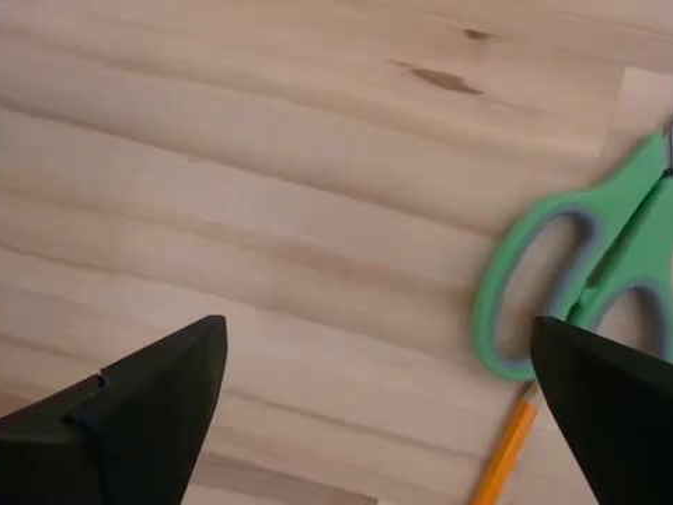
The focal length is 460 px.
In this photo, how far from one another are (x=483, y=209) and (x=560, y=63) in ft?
0.195

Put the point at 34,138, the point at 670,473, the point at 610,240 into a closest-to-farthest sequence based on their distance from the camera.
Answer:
1. the point at 670,473
2. the point at 610,240
3. the point at 34,138

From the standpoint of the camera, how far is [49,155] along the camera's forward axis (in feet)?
0.601

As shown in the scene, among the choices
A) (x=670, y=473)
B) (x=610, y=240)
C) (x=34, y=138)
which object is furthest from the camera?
(x=34, y=138)

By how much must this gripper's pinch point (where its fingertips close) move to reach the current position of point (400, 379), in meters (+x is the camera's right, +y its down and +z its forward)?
(0.013, 0.030, 0.067)

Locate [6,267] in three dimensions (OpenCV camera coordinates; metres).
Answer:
(-0.136, 0.006, 0.187)

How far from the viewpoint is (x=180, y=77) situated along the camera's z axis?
0.177 metres

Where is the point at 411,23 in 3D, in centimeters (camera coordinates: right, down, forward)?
(2.8, -8.5, 16.9)

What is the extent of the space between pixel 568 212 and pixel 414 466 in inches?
4.43

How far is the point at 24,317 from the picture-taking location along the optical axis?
18.8cm

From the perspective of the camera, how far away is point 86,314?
0.608ft

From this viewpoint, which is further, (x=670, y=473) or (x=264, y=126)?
(x=264, y=126)

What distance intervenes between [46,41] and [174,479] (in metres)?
0.181

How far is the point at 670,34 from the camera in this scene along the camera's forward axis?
6.35 inches

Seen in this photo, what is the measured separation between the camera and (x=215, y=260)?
179 mm

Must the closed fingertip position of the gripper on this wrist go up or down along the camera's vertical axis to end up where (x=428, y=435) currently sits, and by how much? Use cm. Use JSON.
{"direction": "down", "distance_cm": 5.2}

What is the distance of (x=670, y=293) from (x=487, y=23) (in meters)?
0.118

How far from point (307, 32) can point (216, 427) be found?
0.518 feet

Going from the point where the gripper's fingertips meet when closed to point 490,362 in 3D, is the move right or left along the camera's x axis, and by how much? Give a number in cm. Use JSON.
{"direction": "right", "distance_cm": 4.4}

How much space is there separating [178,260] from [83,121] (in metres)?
0.067

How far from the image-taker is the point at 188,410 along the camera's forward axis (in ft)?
0.279

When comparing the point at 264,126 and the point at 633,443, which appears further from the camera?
the point at 264,126

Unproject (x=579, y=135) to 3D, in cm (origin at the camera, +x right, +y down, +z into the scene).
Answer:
(8.9, -4.3, 16.6)

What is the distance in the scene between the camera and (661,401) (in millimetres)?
69

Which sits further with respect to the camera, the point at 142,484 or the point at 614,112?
the point at 614,112

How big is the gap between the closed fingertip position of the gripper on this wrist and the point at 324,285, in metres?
0.070

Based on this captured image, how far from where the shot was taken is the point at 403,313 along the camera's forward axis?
175 millimetres
